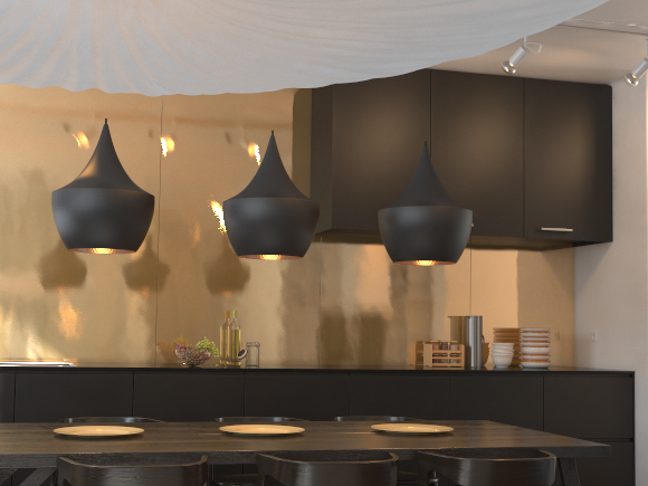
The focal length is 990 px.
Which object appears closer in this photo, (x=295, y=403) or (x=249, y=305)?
(x=295, y=403)

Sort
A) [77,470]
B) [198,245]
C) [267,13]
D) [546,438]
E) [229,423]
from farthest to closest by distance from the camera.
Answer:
[198,245], [229,423], [546,438], [77,470], [267,13]

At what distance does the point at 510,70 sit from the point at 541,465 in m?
2.54

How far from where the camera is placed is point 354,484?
330 cm

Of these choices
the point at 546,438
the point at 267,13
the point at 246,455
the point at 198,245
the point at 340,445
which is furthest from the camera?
the point at 198,245

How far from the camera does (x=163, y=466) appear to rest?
3.10 metres

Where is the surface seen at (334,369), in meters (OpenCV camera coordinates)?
(0.06, 0.73, 5.74)

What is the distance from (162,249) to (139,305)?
382 millimetres

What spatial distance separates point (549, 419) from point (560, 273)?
128 centimetres

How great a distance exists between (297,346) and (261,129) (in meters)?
1.44

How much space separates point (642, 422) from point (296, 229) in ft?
10.7

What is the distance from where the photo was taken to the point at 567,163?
6.56 metres

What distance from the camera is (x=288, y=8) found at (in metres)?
1.07

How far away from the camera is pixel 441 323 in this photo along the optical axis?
22.1 ft

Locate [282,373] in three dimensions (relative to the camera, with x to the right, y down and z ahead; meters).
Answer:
(-0.24, 0.75, 5.67)

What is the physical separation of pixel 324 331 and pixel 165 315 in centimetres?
105

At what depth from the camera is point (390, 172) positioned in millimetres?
6194

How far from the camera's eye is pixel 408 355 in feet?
21.8

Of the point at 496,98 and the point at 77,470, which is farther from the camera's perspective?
the point at 496,98

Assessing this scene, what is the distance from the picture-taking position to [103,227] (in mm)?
3782

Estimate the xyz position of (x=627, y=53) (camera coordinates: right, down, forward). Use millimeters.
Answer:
(1801, -1128, 5973)

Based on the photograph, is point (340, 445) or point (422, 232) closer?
point (340, 445)

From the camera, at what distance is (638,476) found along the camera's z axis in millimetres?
6235
